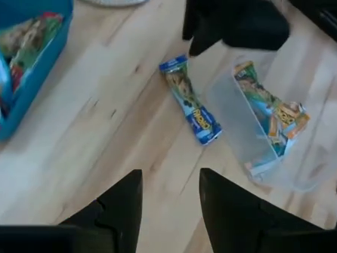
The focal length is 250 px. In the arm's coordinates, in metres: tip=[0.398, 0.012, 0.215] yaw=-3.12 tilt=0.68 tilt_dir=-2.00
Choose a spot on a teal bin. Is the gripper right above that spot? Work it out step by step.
Teal bin: at (40, 71)
Where the gripper would land: (101, 194)
Error right in the picture ≈ -0.083 m
Error up in the picture ≈ 0.134 m
Picture right, in the arm's axes = (cos(yaw), sin(yaw)) = (cos(-3.12), sin(-3.12)) = (-1.000, -0.022)
Picture up, in the arm's axes = (-sin(yaw), cos(yaw)) = (0.022, -1.000)
Move = error right · picture right + error up · picture up = -0.083 · (-1.000, -0.022) + 0.134 · (0.022, -1.000) = (0.086, -0.132) m
Target = tip + move = (0.398, 0.012) + (0.086, -0.132) = (0.484, -0.120) m
Distance to move = √(0.086² + (-0.132)²) = 0.158 m
Lined up (within 0.02 m)? 0.158 ≥ 0.02, so no
